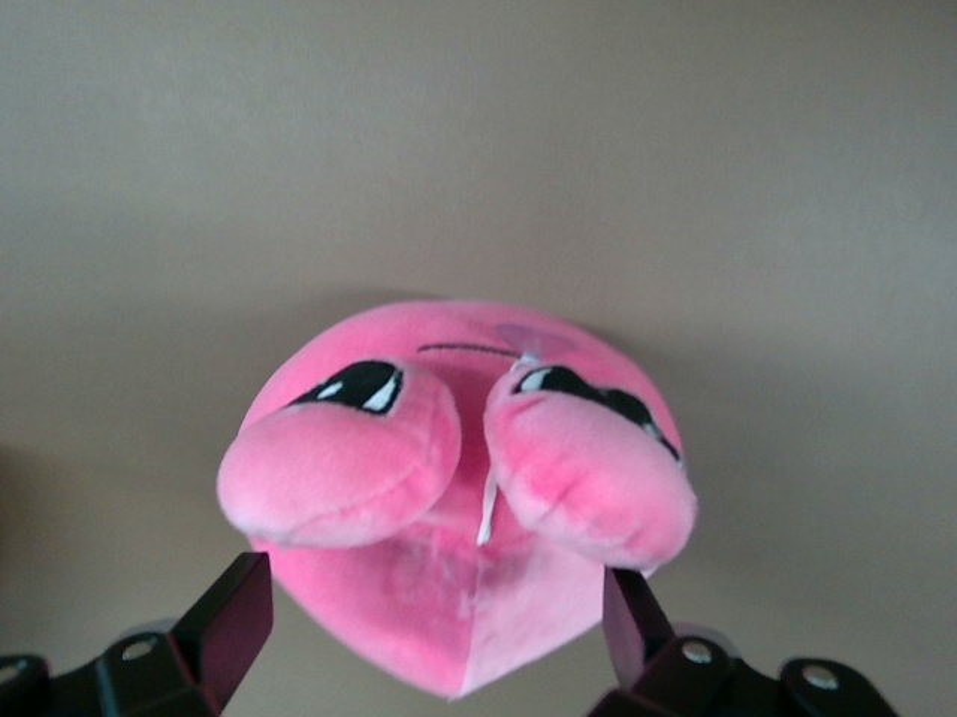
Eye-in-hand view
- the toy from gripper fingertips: 0.046 m.
